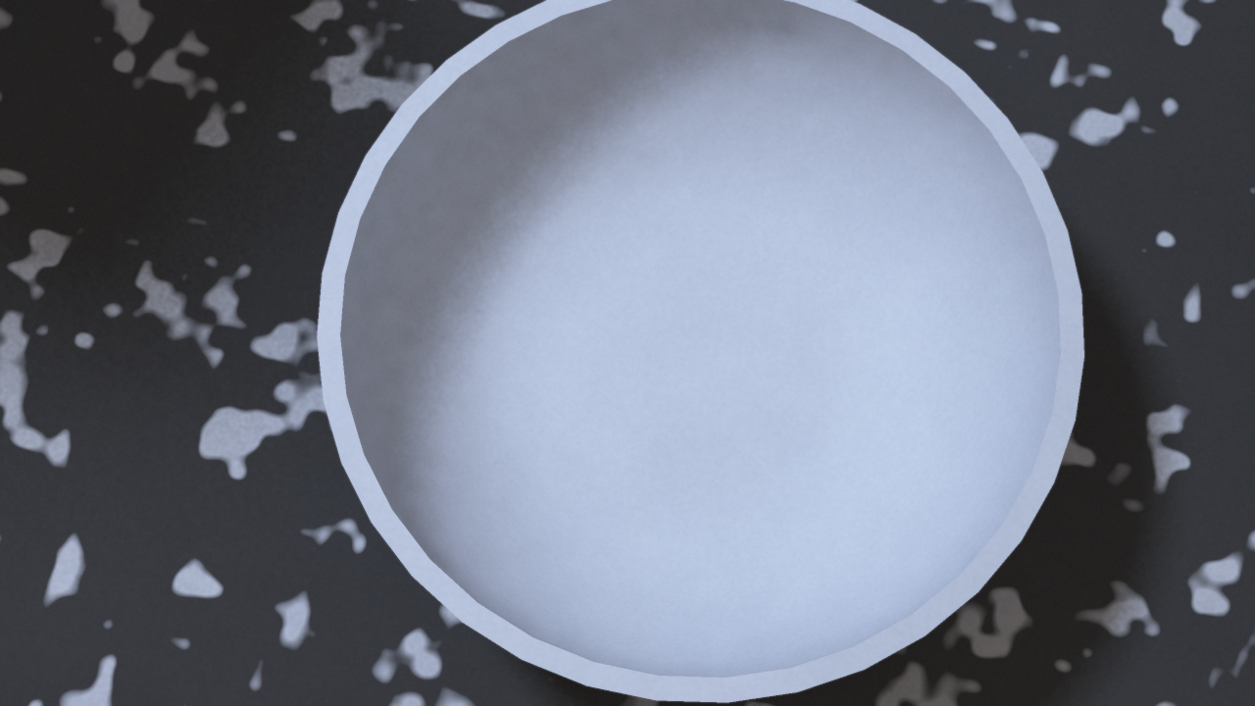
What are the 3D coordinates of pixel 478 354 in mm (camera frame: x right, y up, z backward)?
(-21, 0, -253)

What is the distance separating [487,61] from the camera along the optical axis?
239 millimetres

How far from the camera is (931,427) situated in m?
0.25

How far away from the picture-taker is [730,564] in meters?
0.24

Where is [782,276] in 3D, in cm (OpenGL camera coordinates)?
(2.3, 1.1, -25.8)

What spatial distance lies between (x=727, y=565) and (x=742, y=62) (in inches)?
2.80

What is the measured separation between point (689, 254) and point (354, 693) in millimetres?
79

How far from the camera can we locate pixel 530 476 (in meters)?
0.25

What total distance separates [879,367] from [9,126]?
5.38 inches

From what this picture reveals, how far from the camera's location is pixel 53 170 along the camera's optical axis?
268 millimetres

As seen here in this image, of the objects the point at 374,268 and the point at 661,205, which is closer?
the point at 374,268

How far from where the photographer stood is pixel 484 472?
9.70 inches

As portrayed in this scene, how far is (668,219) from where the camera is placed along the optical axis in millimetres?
261

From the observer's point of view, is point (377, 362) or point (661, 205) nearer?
point (377, 362)

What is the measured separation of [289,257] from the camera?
26.4 centimetres

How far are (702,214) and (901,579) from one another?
6.3cm

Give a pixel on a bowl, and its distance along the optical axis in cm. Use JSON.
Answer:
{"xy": [700, 341], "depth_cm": 25.5}
